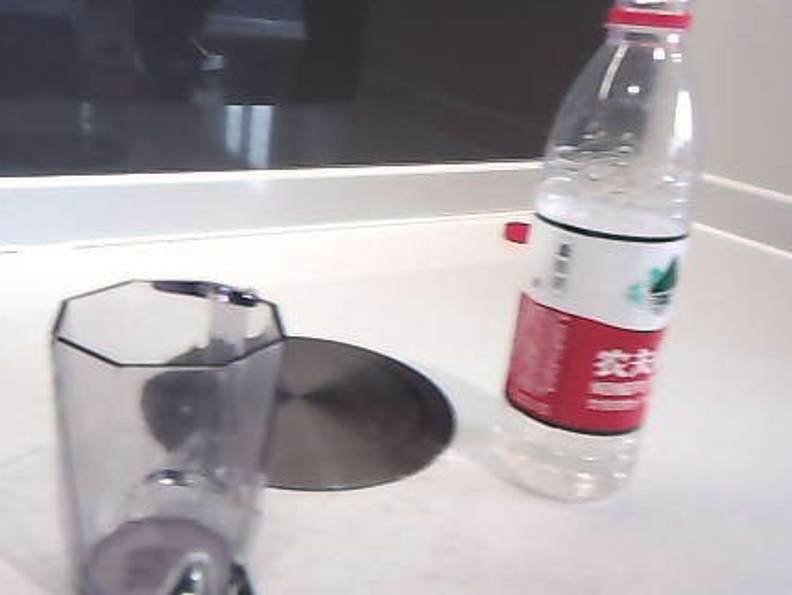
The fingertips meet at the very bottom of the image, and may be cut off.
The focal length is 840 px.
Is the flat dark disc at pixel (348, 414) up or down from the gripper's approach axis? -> down
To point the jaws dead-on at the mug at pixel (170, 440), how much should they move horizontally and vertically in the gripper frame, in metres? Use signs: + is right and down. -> (-0.033, +0.101)
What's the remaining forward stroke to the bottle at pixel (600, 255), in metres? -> 0.244
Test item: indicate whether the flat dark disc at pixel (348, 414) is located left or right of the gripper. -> right
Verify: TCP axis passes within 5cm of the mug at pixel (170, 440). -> No.
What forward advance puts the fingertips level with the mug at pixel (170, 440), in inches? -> 5.5
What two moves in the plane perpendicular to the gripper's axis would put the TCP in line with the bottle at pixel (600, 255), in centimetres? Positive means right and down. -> (+13.3, +9.0)
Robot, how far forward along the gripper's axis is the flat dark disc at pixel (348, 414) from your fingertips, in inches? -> 11.1
